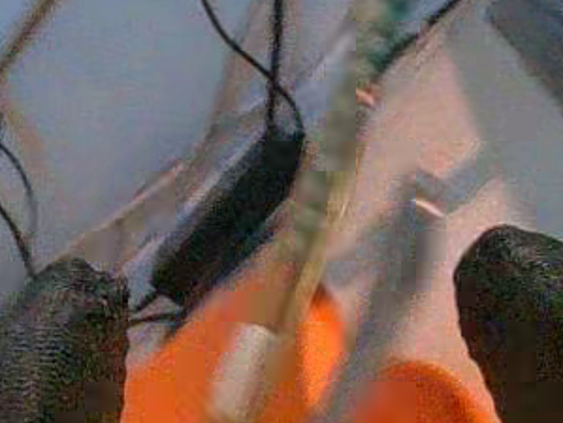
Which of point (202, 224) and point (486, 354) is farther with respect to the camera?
point (202, 224)

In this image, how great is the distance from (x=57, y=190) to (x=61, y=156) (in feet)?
0.091

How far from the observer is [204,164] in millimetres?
520

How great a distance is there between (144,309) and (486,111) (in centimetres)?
29.7

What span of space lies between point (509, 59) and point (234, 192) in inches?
7.67

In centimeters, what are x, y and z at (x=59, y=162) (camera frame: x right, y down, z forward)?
(-15.8, -3.5, 53.1)

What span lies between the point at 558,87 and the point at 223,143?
26.1cm

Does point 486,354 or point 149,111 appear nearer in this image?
point 486,354

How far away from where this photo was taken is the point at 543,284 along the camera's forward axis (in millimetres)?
85

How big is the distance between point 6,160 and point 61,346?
491 millimetres

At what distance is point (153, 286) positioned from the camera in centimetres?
51.0

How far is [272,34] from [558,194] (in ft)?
0.749

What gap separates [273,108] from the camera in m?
0.457

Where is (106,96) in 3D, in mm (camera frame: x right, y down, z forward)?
(-118, -77, 504)

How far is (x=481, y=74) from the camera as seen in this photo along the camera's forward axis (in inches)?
14.50

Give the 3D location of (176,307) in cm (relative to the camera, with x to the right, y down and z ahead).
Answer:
(-7.2, 6.6, 51.1)

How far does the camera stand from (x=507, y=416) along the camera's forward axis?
0.095 meters

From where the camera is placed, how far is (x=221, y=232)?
48.5cm

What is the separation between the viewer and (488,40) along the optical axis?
0.386 meters

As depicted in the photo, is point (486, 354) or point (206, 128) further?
point (206, 128)

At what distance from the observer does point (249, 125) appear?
0.504 metres
